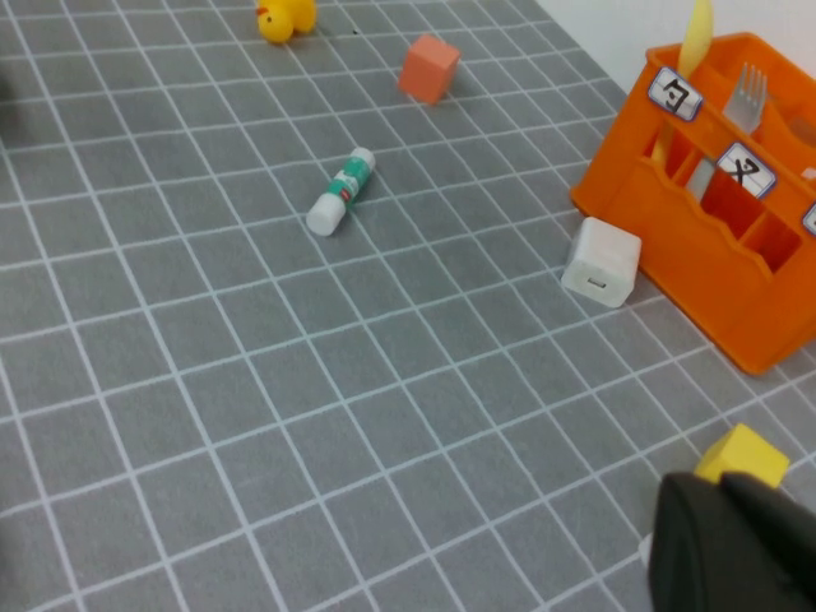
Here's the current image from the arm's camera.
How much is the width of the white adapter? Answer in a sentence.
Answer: I'd say 4.9 cm.
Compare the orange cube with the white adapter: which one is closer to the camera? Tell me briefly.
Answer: The white adapter.
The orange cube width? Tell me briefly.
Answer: Best guess: 4.0 cm.
